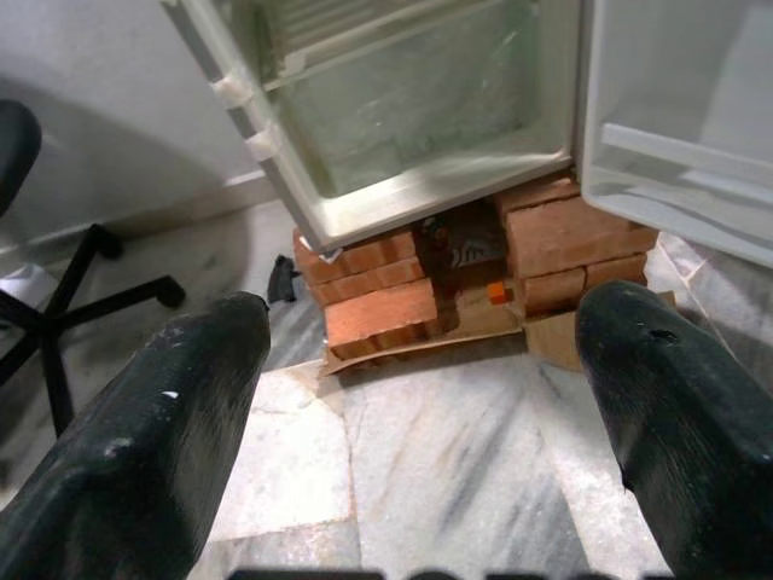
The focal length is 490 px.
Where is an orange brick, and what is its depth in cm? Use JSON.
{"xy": [626, 268], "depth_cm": 78.7}
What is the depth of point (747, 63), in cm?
48.2
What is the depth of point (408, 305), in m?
0.891
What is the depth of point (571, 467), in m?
0.742
